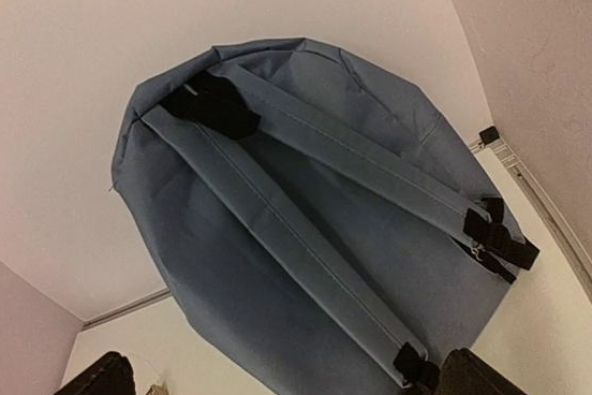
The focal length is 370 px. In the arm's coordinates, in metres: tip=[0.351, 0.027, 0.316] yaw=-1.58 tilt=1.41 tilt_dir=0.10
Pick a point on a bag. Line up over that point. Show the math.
Bag: pixel (256, 126)
Where the gripper would land: below the image
Error right in the image ≈ -0.039 m
Error up in the image ≈ 0.202 m
Image right, in the arm's axes = (cos(yaw), sin(yaw)) = (cos(-1.58), sin(-1.58)) = (-0.009, -1.000)
Image up, in the arm's axes = (-sin(yaw), cos(yaw)) = (1.000, -0.009)
Move = error right × image right + error up × image up = -0.039 × (-0.009, -1.000) + 0.202 × (1.000, -0.009) = (0.202, 0.037) m
Target = tip + move = (0.351, 0.027) + (0.202, 0.037) = (0.553, 0.064) m
Distance to move = √(0.202² + 0.037²) = 0.205 m
Lined up to begin with (within 0.02 m)? 0.205 ≥ 0.02, so no
